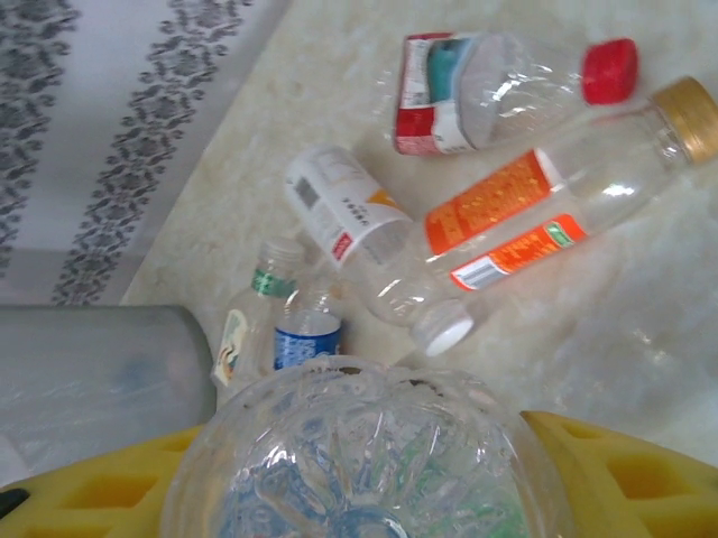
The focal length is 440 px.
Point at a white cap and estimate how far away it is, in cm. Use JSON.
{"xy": [444, 324], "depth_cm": 28.3}
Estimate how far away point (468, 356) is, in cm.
31.8
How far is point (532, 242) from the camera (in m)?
0.239
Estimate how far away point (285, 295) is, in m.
0.403
